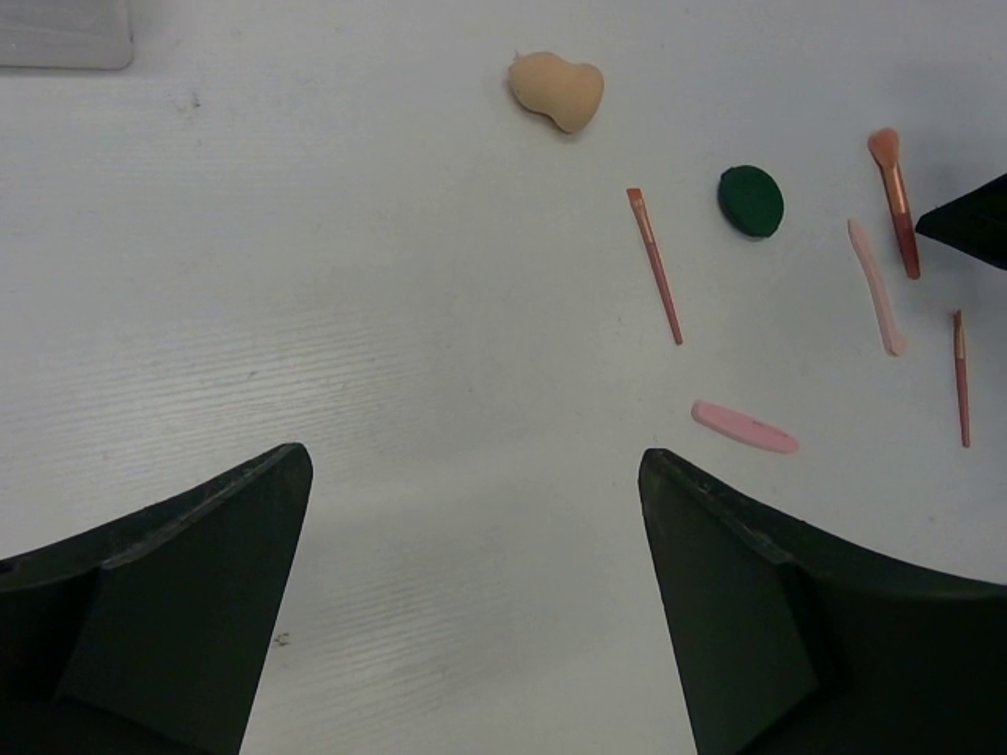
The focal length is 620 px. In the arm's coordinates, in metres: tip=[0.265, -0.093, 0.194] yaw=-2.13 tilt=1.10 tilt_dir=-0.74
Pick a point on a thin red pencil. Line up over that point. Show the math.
Thin red pencil: pixel (655, 263)
Where the gripper would land: (372, 479)
Gap right in the picture ~ 0.169 m
Gap up in the picture ~ 0.137 m
Picture right, in the arm's axes = (cos(yaw), sin(yaw)) = (cos(-2.13), sin(-2.13)) = (-0.531, -0.848)
Picture up, in the arm's axes = (-sin(yaw), cos(yaw)) = (0.848, -0.531)
Move = gap right * picture right + gap up * picture up = 0.169 * (-0.531, -0.848) + 0.137 * (0.848, -0.531) = (0.026, -0.216) m
New position = tip + move = (0.265, -0.093) + (0.026, -0.216) = (0.291, -0.309) m
Distance to move = sqrt(0.026**2 + (-0.216)**2) = 0.218 m
Lined up already (within 0.02 m)? 0.218 >= 0.02, so no
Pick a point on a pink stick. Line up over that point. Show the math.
Pink stick: pixel (745, 427)
Where the gripper would land: (372, 479)
Gap right in the picture ~ 0.232 m
Gap up in the picture ~ 0.037 m
Picture right, in the arm's axes = (cos(yaw), sin(yaw)) = (cos(-2.13), sin(-2.13)) = (-0.531, -0.848)
Picture up, in the arm's axes = (-sin(yaw), cos(yaw)) = (0.848, -0.531)
Move = gap right * picture right + gap up * picture up = 0.232 * (-0.531, -0.848) + 0.037 * (0.848, -0.531) = (-0.092, -0.216) m
New position = tip + move = (0.265, -0.093) + (-0.092, -0.216) = (0.173, -0.309) m
Distance to move = sqrt((-0.092)**2 + (-0.216)**2) = 0.235 m
Lined up already (within 0.02 m)? 0.235 >= 0.02, so no
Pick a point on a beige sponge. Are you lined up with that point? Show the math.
Beige sponge: pixel (556, 90)
Where the gripper would land: (372, 479)
Gap right in the picture ~ 0.091 m
Gap up in the picture ~ 0.221 m
Picture right, in the arm's axes = (cos(yaw), sin(yaw)) = (cos(-2.13), sin(-2.13)) = (-0.531, -0.848)
Picture up, in the arm's axes = (-sin(yaw), cos(yaw)) = (0.848, -0.531)
Move = gap right * picture right + gap up * picture up = 0.091 * (-0.531, -0.848) + 0.221 * (0.848, -0.531) = (0.139, -0.195) m
New position = tip + move = (0.265, -0.093) + (0.139, -0.195) = (0.404, -0.288) m
Distance to move = sqrt(0.139**2 + (-0.195)**2) = 0.239 m
Lined up (within 0.02 m)? 0.239 >= 0.02, so no
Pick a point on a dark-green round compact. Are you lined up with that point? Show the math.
Dark-green round compact: pixel (751, 200)
Where the gripper would land: (372, 479)
Gap right in the picture ~ 0.242 m
Gap up in the picture ~ 0.188 m
Picture right, in the arm's axes = (cos(yaw), sin(yaw)) = (cos(-2.13), sin(-2.13)) = (-0.531, -0.848)
Picture up, in the arm's axes = (-sin(yaw), cos(yaw)) = (0.848, -0.531)
Move = gap right * picture right + gap up * picture up = 0.242 * (-0.531, -0.848) + 0.188 * (0.848, -0.531) = (0.031, -0.305) m
New position = tip + move = (0.265, -0.093) + (0.031, -0.305) = (0.296, -0.398) m
Distance to move = sqrt(0.031**2 + (-0.305)**2) = 0.307 m
Lined up (within 0.02 m)? 0.307 >= 0.02, so no
